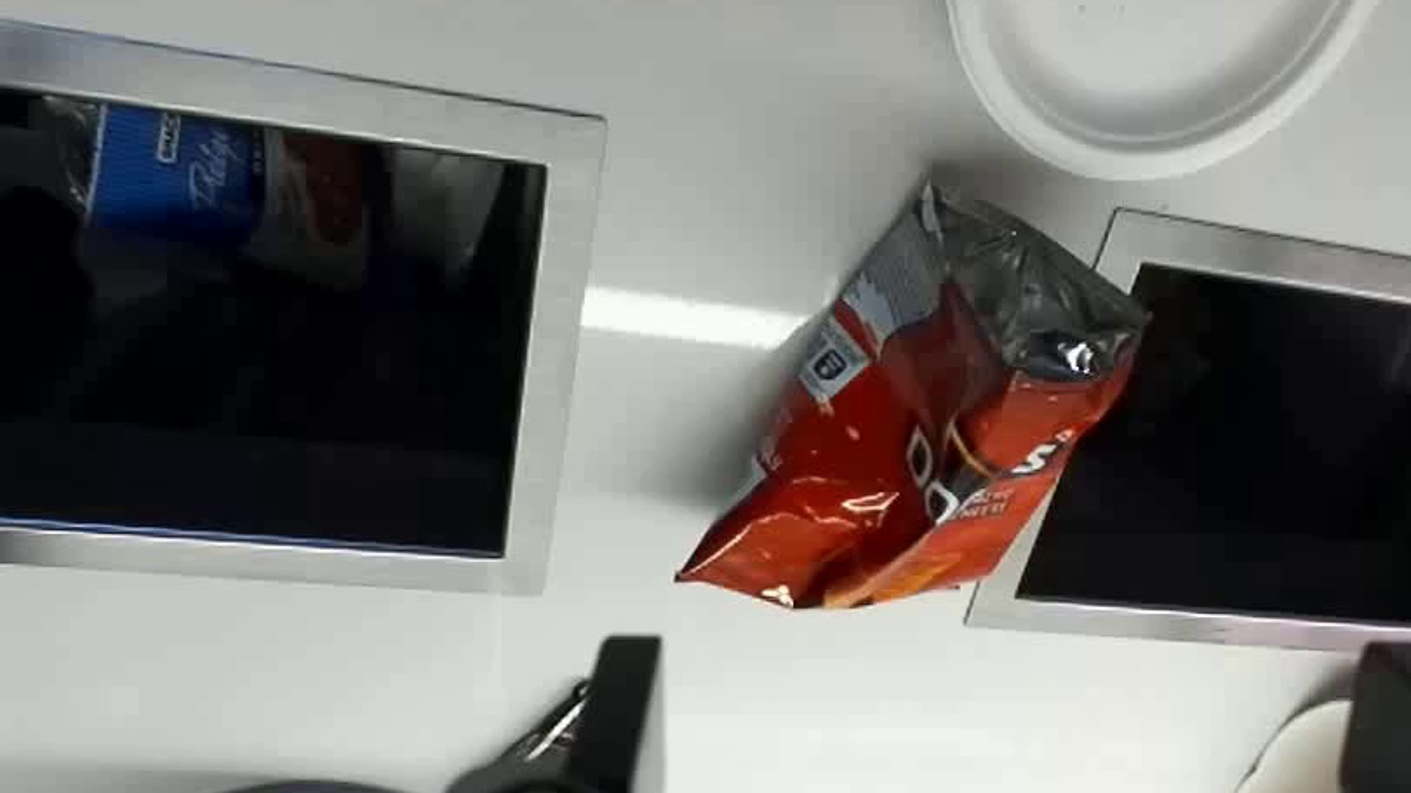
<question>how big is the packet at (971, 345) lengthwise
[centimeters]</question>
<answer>15.8 cm.</answer>
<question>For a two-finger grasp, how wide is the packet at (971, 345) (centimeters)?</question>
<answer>9.8 cm.</answer>
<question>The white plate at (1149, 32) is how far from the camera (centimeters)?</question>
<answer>42.2 cm.</answer>
